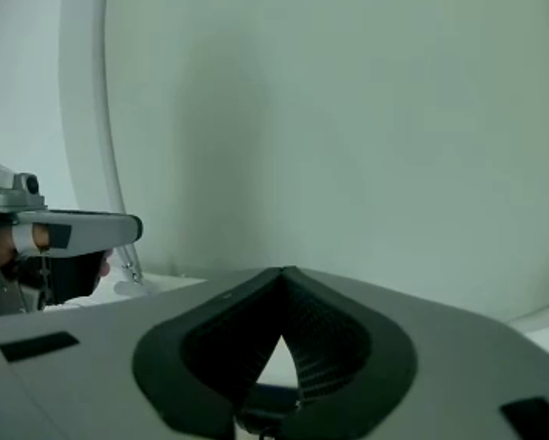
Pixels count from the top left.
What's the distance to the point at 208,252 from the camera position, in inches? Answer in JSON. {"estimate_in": 27.9}
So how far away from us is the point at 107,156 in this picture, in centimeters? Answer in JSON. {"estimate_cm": 68.9}
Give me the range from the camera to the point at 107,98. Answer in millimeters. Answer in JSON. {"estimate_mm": 626}
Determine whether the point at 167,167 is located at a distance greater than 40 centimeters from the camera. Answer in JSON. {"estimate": true}
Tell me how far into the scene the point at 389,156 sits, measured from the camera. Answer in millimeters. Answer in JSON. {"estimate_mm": 477}
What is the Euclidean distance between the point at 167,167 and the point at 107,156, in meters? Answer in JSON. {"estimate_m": 0.269}
